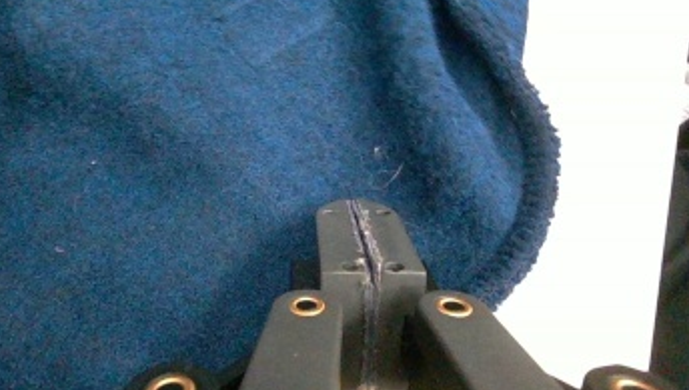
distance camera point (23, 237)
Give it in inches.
3.6
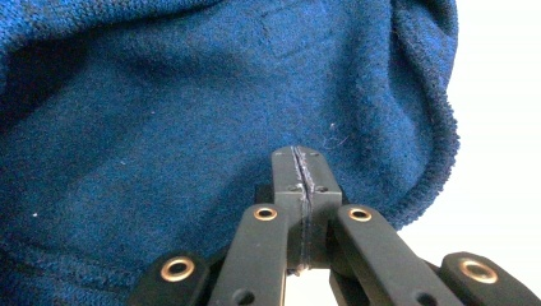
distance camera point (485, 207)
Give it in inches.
5.2
